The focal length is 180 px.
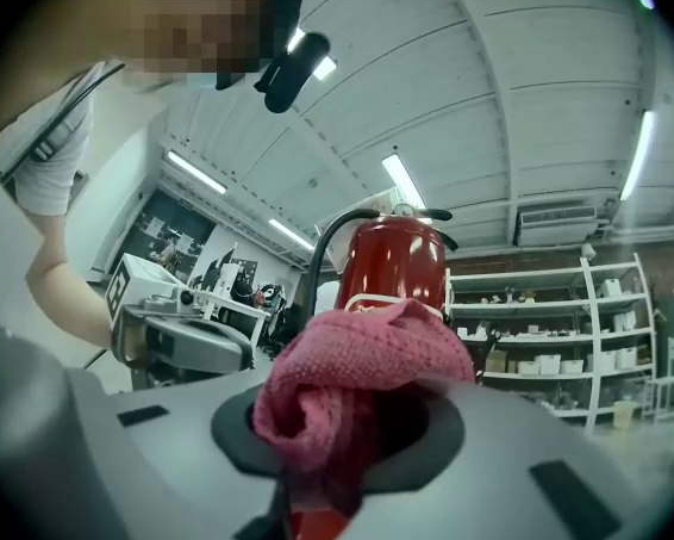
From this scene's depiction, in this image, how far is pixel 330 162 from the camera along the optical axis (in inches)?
86.66

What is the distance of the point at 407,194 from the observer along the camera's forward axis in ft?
6.851

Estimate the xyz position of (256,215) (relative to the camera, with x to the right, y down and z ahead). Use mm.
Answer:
(-1976, -1343, 4163)

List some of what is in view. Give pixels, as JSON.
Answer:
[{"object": "extinguisher", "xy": [393, 267]}, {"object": "cloth", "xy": [353, 380]}]

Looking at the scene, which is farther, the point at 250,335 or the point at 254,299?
the point at 250,335

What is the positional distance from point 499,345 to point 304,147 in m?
3.776

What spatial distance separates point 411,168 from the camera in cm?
213.0

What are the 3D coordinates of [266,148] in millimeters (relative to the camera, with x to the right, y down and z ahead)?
(-1097, -1853, 2382)

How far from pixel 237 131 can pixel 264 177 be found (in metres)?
0.933

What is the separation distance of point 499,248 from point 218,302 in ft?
13.353

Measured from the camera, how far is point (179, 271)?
13.306 ft

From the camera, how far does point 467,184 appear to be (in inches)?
79.24

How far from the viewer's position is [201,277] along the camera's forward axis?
268.9 centimetres

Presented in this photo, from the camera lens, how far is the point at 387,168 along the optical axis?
1.839 metres

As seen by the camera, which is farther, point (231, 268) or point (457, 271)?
point (457, 271)

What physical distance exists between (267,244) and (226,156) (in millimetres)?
2850

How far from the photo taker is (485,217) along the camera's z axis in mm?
2383

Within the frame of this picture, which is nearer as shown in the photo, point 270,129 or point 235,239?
point 270,129
